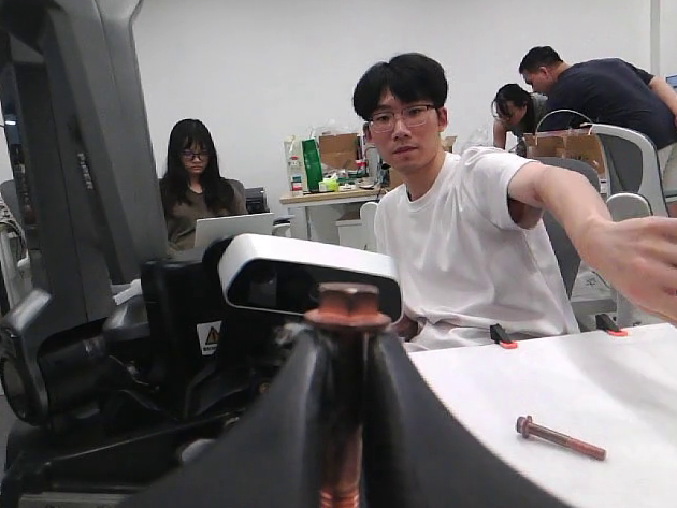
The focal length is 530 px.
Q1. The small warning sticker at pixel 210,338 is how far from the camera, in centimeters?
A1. ~24.3 centimeters.

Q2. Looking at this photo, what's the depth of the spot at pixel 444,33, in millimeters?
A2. ~3623 millimeters.

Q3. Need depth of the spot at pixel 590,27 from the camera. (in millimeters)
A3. ~3727 millimeters.

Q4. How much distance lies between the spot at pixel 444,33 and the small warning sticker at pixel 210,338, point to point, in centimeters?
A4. ~381.7 centimeters.

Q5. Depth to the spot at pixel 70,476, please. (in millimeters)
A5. ~173 millimeters.

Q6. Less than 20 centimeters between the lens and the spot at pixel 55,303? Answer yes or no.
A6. No.

